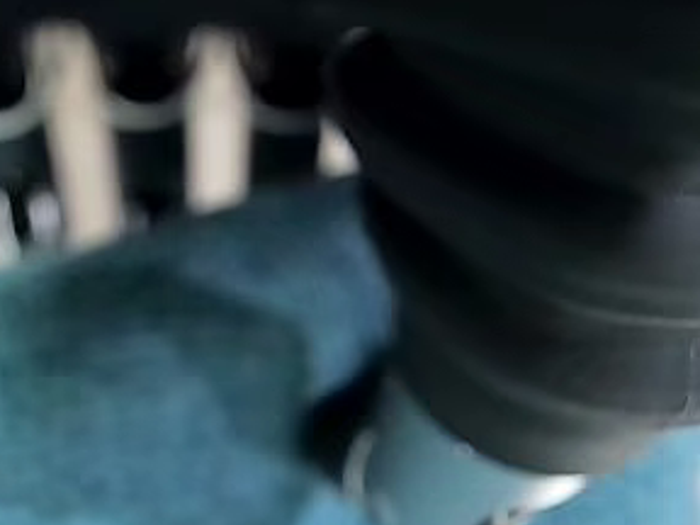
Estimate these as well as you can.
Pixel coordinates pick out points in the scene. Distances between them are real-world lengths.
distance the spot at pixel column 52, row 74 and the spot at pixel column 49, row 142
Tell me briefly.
~1.1 centimeters
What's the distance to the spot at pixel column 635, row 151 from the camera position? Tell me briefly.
The depth is 6.0 centimeters.
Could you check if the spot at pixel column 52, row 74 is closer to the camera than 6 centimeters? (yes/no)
no
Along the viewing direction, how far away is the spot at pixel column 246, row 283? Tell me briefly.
Its depth is about 11.3 centimeters.
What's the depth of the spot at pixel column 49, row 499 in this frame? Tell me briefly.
I'd say 9.0 centimeters.
